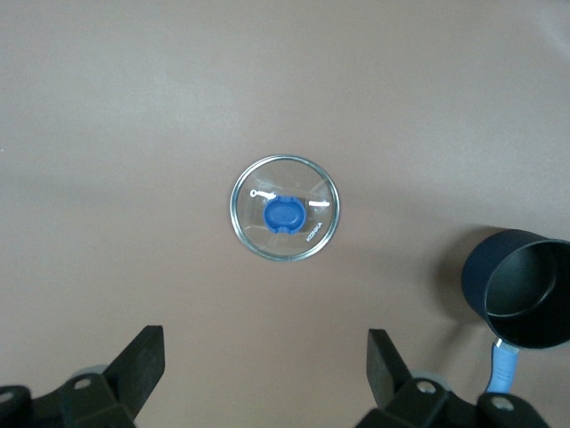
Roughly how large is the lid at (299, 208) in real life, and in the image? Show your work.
Actual span ≈ 17.2 cm
Endpoints: (231, 208), (338, 208)
Apparent span = 338 - 231 = 107 px
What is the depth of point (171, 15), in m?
0.50
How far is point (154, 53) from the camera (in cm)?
51.4
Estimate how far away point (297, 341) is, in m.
0.60
